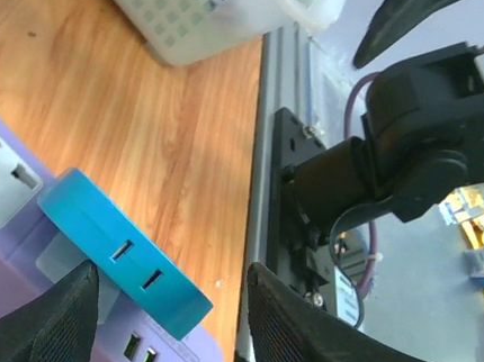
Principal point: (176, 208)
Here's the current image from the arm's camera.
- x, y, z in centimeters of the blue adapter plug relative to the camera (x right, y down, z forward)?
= -2.5, 0.3, 13.9
